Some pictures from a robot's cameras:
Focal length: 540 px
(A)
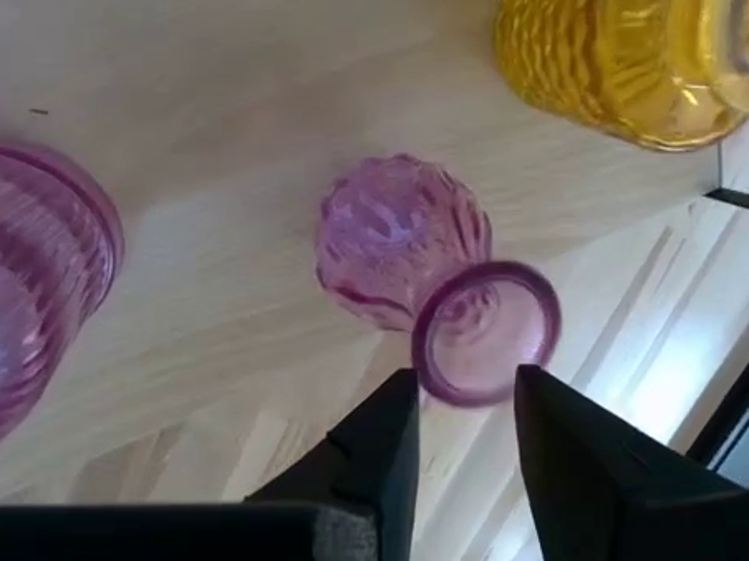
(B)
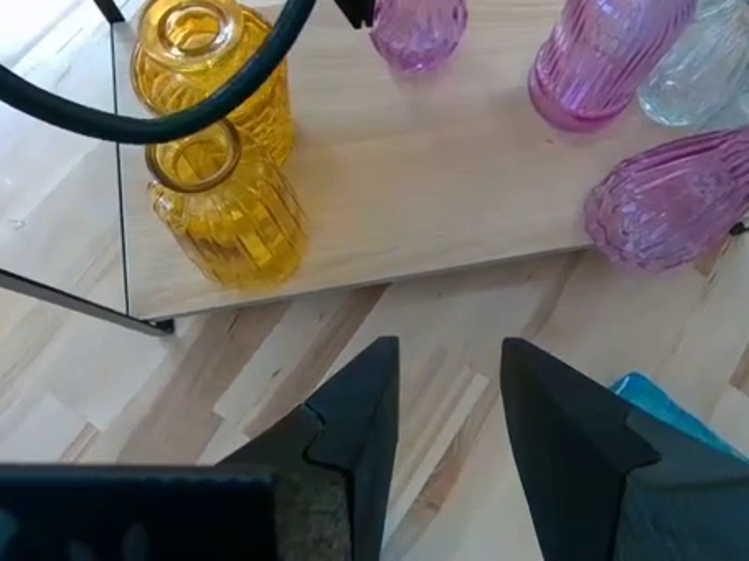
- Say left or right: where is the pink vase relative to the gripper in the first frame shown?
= left
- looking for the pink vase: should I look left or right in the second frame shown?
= right
